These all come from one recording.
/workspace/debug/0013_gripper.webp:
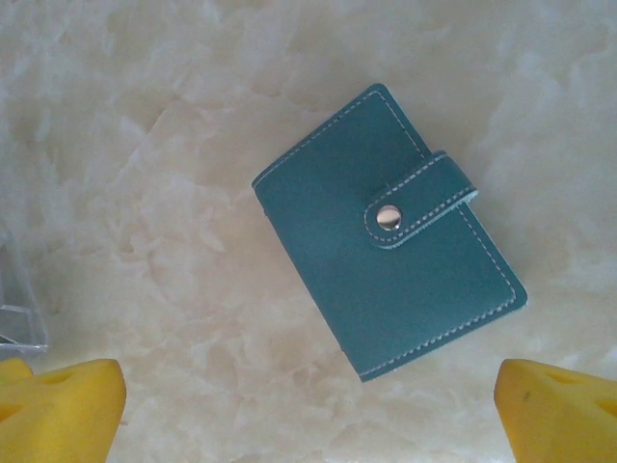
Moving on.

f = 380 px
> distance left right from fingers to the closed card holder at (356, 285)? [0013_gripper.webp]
right by 1.9 cm
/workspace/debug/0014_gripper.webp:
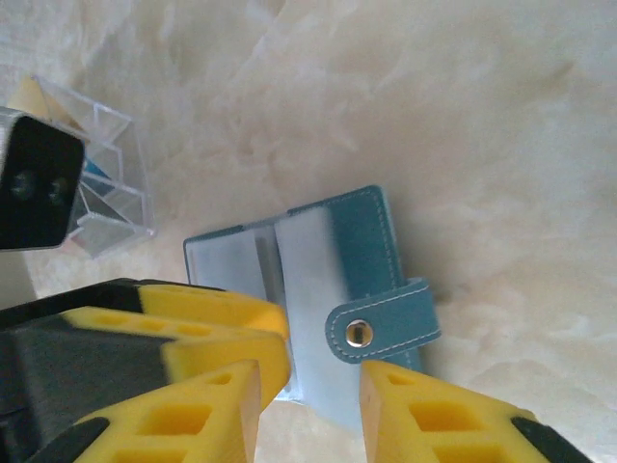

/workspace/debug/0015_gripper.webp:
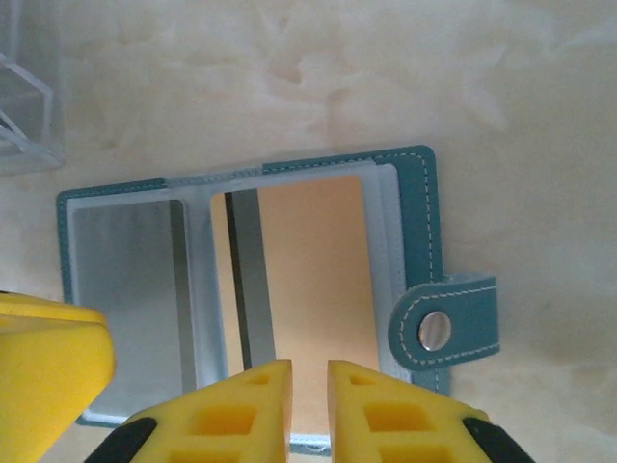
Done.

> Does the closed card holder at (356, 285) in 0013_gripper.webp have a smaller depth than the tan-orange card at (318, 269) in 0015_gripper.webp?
no
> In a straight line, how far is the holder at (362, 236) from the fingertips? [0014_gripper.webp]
~7.6 cm
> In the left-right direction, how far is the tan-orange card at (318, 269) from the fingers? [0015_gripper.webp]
right by 0.3 cm
